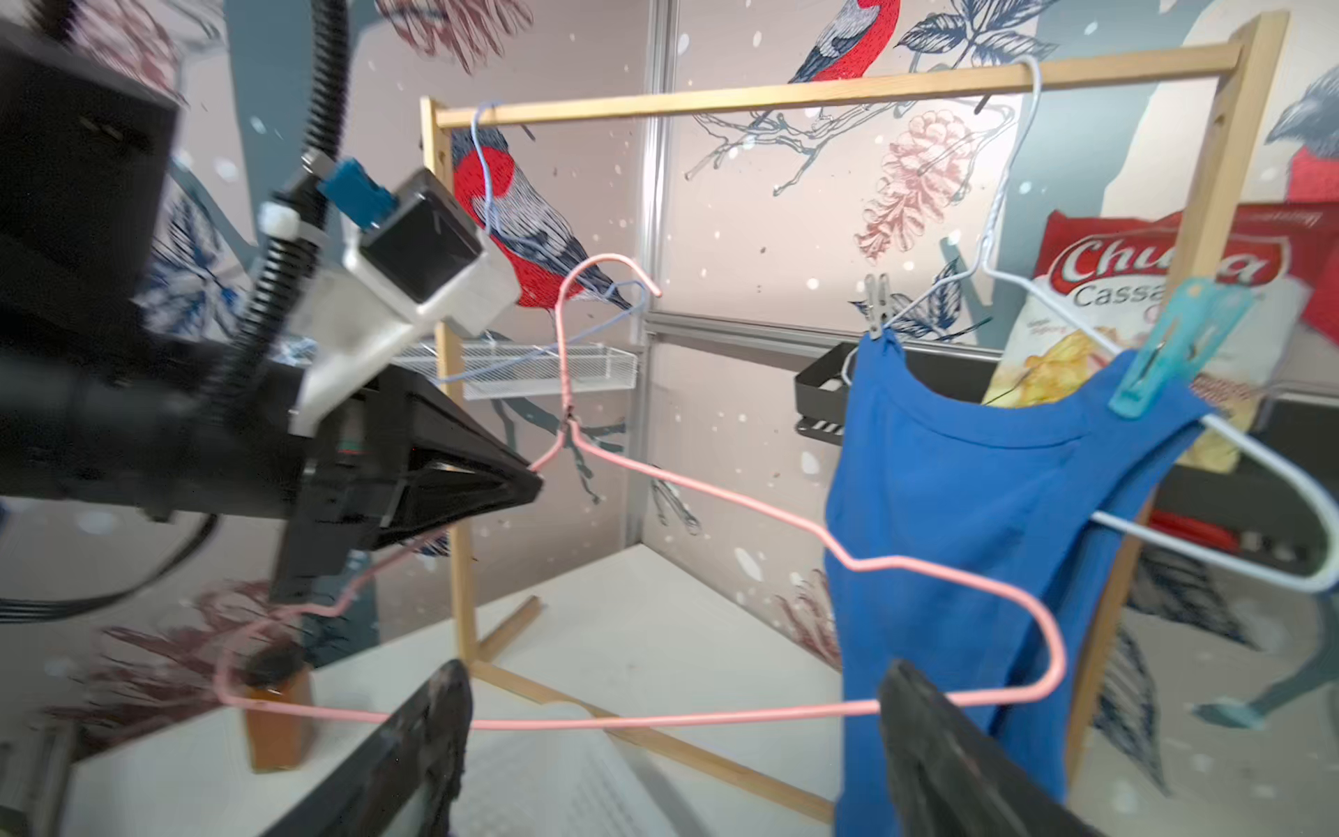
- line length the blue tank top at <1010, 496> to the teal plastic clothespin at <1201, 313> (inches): 4.3
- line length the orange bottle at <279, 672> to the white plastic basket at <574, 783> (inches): 11.7
